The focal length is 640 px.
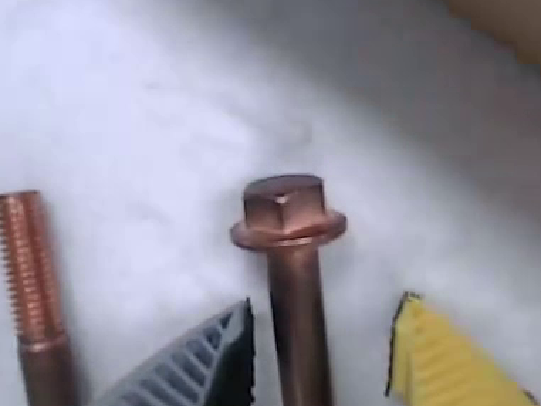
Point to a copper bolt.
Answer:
(297, 342)

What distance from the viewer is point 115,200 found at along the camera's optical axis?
0.12m

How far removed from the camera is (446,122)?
0.11 m

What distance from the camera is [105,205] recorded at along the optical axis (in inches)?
4.60

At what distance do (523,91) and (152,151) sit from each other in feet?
0.21

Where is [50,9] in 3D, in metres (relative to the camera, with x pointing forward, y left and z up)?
(0.112, 0.038, 0.033)

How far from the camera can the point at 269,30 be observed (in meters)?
0.11

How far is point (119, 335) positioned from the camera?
12.1cm

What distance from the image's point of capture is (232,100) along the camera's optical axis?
0.363ft

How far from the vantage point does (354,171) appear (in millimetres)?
110

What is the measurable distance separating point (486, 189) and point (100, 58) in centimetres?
7.0

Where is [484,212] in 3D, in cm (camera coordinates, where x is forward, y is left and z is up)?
(10.8, -3.7, -0.2)

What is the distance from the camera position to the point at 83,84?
11.3 cm

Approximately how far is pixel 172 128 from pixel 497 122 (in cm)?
5.6

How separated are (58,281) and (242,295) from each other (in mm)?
34
